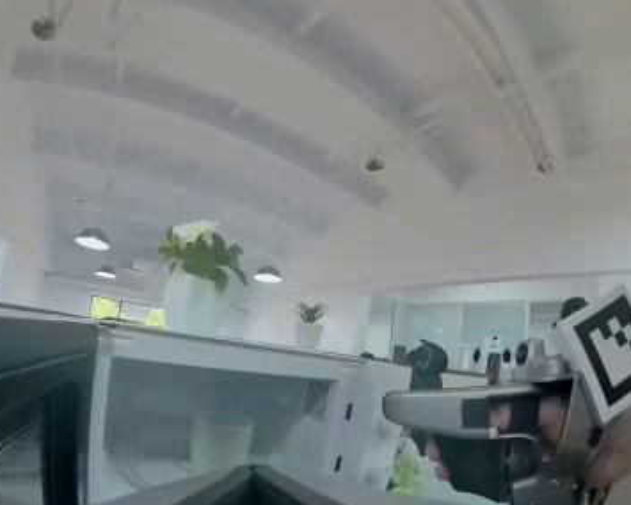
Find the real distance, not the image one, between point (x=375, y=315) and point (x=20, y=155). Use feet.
21
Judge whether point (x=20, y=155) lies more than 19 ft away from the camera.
No.
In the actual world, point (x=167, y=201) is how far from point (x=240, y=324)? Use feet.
11
